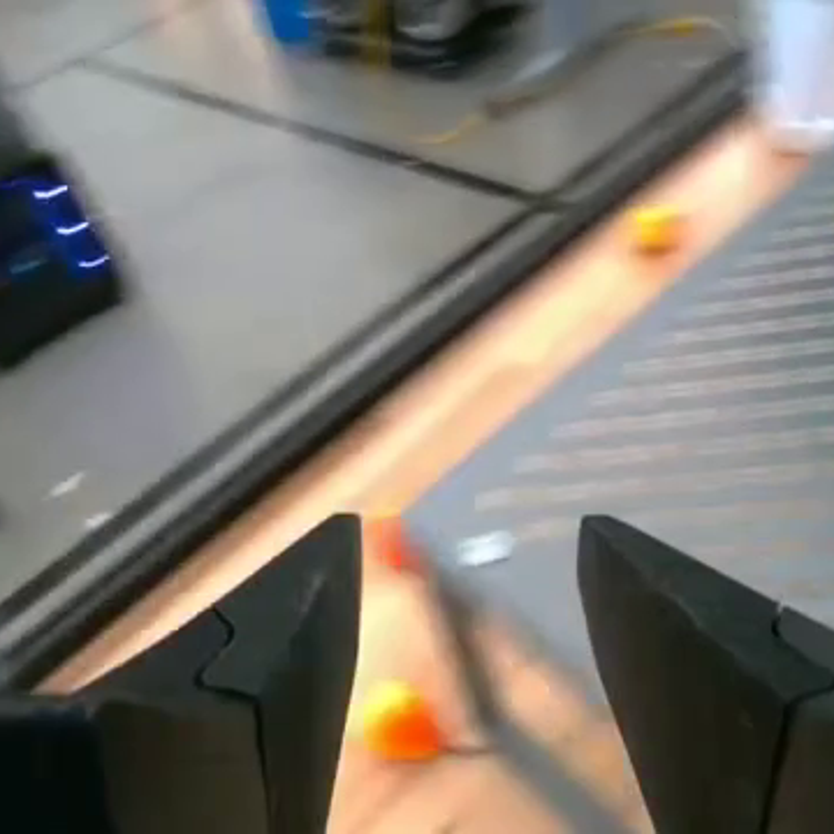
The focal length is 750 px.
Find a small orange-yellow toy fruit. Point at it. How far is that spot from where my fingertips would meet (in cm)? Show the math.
Where the fingertips would meet: pixel (476, 554), depth ≈ 11.0 cm
Small orange-yellow toy fruit: pixel (397, 721), depth ≈ 30.8 cm
Forward = object depth - fingertip depth = 30.8 - 11.0 = 19.8 cm
Right of the fingertips ≈ -1.4 cm
Down from the fingertips ≈ 10.4 cm
Total distance = √(forward² + right² + down²) = √(19.8² + (-1.4)² + 10.4²) = 22.4 cm
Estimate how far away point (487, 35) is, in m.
3.212
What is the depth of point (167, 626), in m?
0.391
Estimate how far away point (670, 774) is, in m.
0.079
